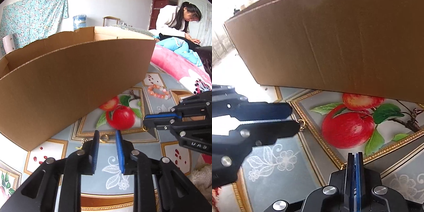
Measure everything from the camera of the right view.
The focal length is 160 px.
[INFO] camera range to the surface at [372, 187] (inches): 3.0
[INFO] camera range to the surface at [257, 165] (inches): 6.0
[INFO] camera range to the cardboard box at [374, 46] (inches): 4.6
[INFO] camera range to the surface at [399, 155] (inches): 4.6
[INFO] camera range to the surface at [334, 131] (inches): 6.0
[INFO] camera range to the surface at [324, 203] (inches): 2.7
